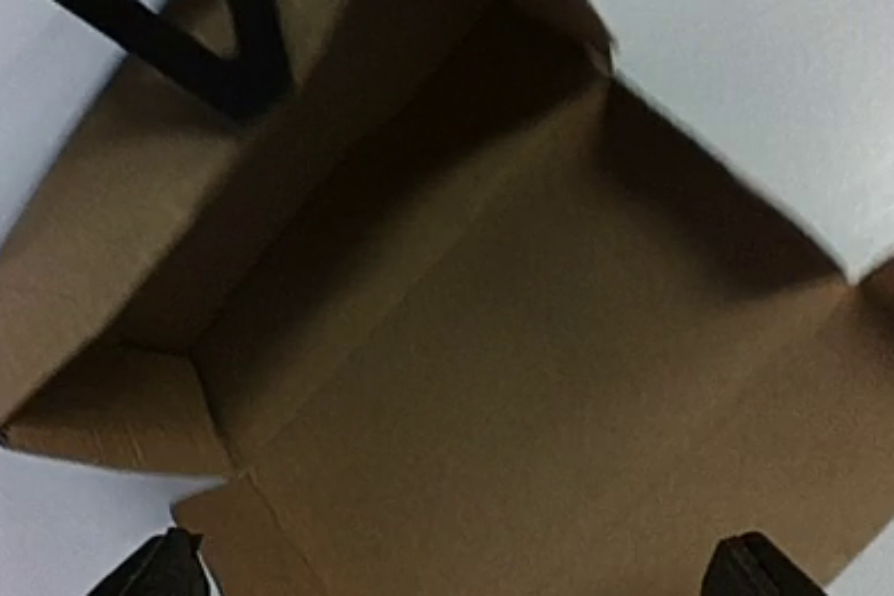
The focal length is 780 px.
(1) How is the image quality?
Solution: The image is somewhat blurry and grainy, with dim lighting and dark shadows.
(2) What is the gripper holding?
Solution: Nothing visible
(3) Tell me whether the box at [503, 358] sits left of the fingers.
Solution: No.
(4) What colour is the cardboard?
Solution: Brown
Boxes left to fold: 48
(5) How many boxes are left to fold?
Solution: 48 boxes
